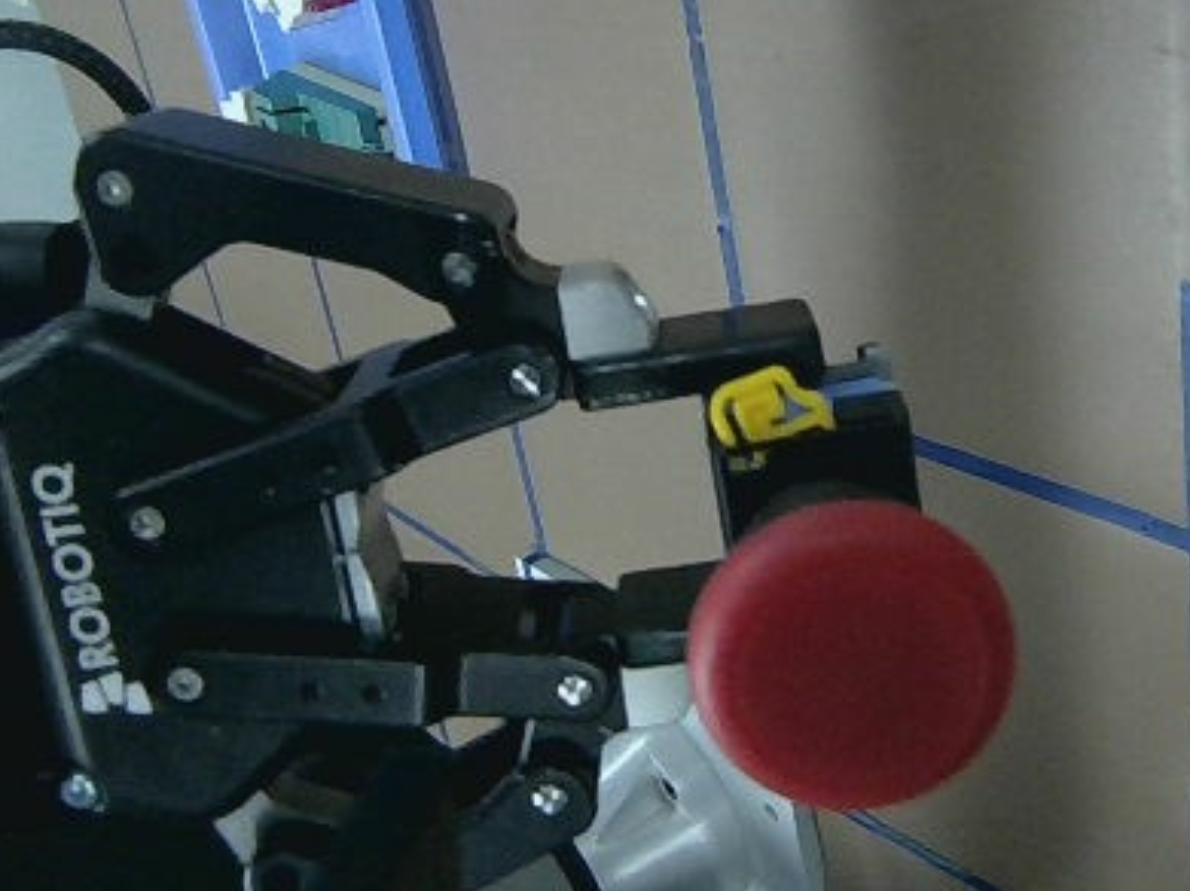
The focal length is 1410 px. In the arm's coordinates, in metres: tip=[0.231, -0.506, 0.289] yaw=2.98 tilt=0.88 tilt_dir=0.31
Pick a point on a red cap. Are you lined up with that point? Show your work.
Red cap: at (852, 630)
Spot straight below the gripper: (944, 735)
Error right in the image ≈ -0.011 m
Error up in the image ≈ 0.011 m
Image right, in the arm's axes = (cos(yaw), sin(yaw)) = (cos(2.98), sin(2.98)) = (-0.987, 0.161)
Image up, in the arm's axes = (-sin(yaw), cos(yaw)) = (-0.161, -0.987)
Move = error right × image right + error up × image up = -0.011 × (-0.987, 0.161) + 0.011 × (-0.161, -0.987) = (0.009, -0.013) m
Goal = tip + move = (0.231, -0.506) + (0.009, -0.013) = (0.240, -0.519) m
Distance to move = √(0.009² + (-0.013)²) = 0.016 m
Lined up (within 0.02 m)? 0.016 < 0.02, so yes
